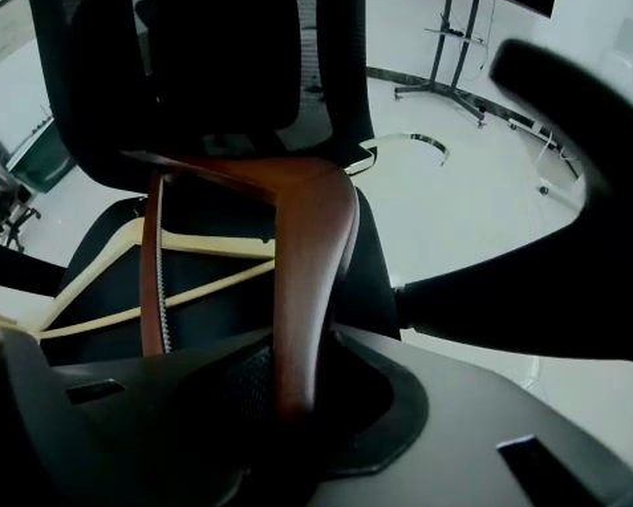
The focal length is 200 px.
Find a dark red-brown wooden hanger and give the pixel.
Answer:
[312,266]

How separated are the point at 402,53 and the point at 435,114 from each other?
3.665ft

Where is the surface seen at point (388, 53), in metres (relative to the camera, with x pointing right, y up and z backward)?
(1.085, 2.697, -1.938)

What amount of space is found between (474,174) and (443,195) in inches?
19.84

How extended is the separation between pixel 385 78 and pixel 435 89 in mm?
767

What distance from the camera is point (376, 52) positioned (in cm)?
198.2

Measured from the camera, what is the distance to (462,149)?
158.5cm

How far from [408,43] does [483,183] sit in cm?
216.4

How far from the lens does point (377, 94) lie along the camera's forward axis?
6.635 ft

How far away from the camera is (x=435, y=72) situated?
1740 mm

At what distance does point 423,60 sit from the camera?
5.952ft

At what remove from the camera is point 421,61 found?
72.80 inches

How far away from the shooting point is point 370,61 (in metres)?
2.137

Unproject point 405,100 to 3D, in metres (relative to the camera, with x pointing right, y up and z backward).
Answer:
(1.137, 1.808, -1.950)

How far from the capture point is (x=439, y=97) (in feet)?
6.590
